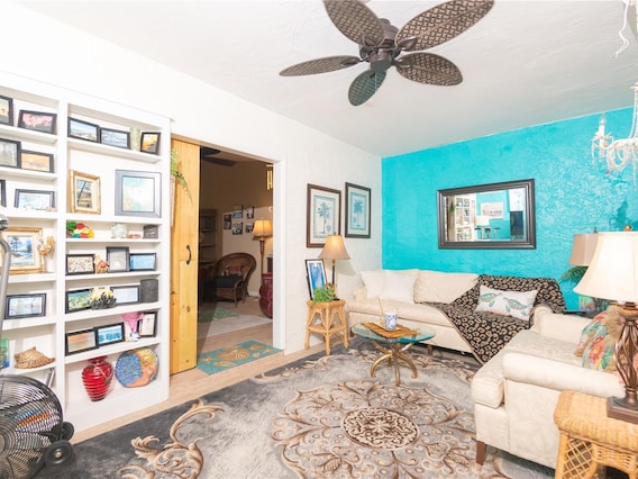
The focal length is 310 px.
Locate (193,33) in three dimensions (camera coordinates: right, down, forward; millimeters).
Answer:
(-872, -1436, 2153)

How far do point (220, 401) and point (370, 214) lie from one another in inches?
134

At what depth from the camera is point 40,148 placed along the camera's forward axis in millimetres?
2081

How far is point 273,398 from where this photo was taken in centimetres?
248

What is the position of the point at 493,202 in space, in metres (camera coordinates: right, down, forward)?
(2.33, -0.49, 4.10)

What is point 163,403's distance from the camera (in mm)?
2435

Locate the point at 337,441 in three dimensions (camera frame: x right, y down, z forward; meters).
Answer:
(0.12, 1.26, 1.93)

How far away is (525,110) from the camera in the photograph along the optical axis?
3337 millimetres

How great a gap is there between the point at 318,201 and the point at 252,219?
3590mm

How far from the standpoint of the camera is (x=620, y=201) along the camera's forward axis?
3271mm

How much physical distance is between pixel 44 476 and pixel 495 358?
2821 millimetres

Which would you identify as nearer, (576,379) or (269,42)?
(576,379)

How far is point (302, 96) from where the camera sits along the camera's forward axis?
3037 mm

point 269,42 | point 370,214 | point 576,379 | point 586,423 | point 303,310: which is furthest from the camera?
point 370,214

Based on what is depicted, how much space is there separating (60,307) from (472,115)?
4.13 meters

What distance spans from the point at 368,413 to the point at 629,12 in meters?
3.12

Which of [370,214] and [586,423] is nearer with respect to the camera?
[586,423]

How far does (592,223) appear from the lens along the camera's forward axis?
3.43m

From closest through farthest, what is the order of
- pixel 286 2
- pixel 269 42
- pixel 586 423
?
pixel 586 423 < pixel 286 2 < pixel 269 42

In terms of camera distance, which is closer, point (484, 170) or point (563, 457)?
point (563, 457)

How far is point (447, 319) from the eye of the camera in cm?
341

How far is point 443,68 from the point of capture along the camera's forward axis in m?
1.94

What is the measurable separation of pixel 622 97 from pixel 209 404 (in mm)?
4717
